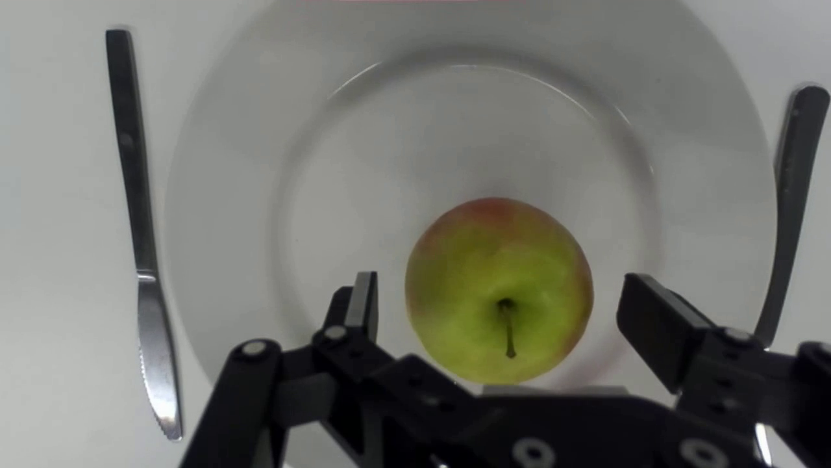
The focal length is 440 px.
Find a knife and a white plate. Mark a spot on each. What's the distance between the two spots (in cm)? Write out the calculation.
Knife: pixel (133, 162), depth: about 21.0 cm
White plate: pixel (344, 195), depth: about 20.8 cm
Difference in the image plane: about 10.1 cm
Depth difference = 21.0 - 20.8 = 0.2 cm
Straight-line distance = sqrt(difference in the image plane^2 + depth difference^2) = sqrt(10.1^2 + 0.2^2) = 10.1 cm
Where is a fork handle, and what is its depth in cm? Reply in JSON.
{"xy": [794, 195], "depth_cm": 20.7}
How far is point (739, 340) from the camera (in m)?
0.110
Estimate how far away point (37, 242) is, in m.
0.219
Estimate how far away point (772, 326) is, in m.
0.217
